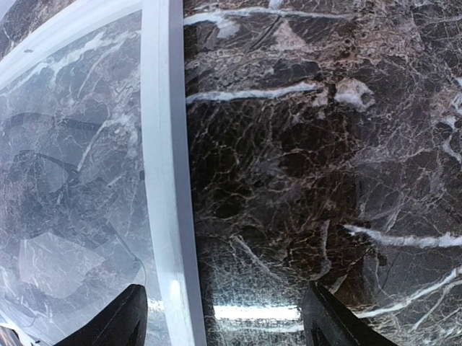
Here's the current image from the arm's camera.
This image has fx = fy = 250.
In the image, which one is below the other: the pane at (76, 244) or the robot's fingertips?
the robot's fingertips
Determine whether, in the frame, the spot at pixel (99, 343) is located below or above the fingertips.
below
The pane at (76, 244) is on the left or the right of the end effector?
left
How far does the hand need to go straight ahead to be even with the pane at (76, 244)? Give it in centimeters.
5
